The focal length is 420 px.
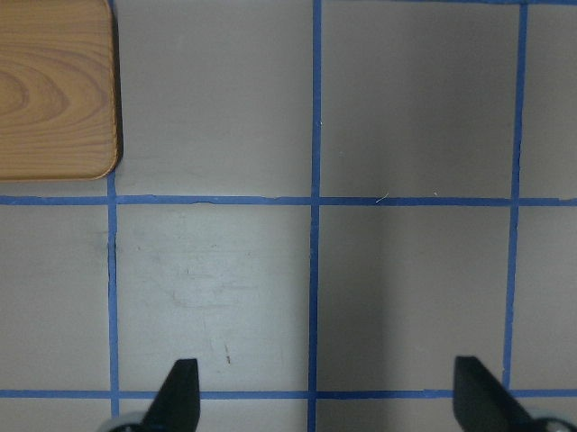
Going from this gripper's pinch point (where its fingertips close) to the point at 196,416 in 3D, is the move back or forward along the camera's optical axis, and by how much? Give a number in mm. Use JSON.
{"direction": "back", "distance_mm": 18}

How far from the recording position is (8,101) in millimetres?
482

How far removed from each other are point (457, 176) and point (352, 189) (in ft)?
0.416

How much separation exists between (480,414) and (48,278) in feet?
1.681

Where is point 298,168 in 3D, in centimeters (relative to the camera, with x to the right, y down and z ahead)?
(0.8, -5.5, 49.7)

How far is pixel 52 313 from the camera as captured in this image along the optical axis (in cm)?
50.2

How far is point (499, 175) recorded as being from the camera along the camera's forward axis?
50.2cm

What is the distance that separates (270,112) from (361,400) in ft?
1.209

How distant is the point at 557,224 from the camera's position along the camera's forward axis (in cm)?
50.8

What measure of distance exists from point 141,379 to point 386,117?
43.4 centimetres

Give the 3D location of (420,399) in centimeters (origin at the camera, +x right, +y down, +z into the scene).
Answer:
(15.9, 23.0, 51.8)

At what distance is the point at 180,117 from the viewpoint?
0.490 meters

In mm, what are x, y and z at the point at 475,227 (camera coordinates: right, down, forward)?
(222, 15, 506)

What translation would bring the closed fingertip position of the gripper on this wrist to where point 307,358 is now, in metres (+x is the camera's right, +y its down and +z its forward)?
(0.007, 0.118, 0.351)

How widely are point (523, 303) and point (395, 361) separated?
17.3cm

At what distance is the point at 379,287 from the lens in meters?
0.508

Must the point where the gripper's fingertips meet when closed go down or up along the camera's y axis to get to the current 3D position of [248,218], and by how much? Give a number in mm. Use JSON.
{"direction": "up", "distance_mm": 55}

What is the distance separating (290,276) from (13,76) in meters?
0.399

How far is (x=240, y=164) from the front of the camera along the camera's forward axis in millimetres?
495

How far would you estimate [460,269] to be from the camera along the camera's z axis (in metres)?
0.509

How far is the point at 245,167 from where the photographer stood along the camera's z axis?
496 mm

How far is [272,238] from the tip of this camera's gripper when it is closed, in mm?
344
